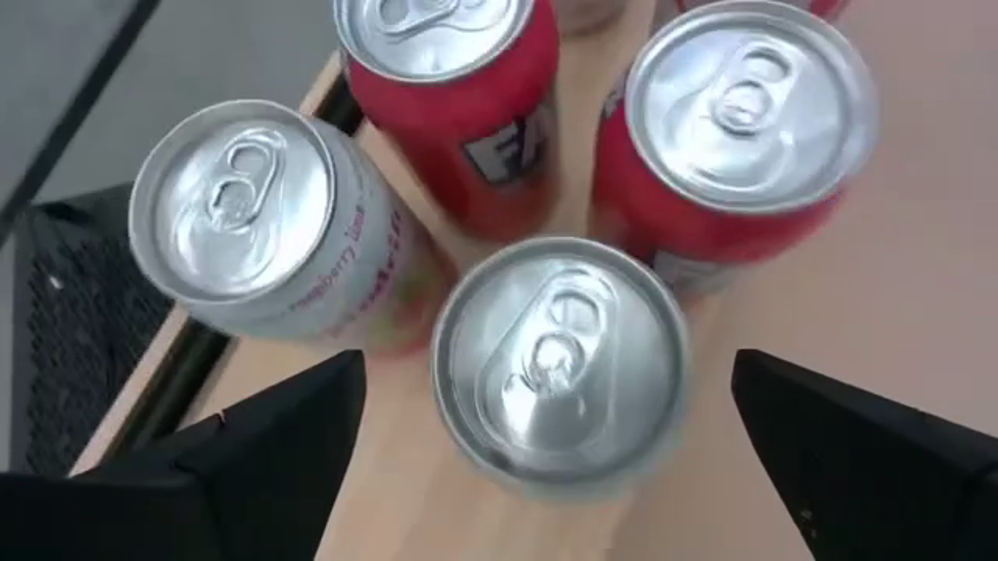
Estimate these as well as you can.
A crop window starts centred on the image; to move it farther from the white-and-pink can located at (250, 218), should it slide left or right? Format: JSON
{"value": "right"}

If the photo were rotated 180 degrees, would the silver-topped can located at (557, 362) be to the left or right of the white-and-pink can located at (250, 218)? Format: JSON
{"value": "left"}

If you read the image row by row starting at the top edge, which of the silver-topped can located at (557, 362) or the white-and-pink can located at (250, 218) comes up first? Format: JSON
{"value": "the white-and-pink can"}

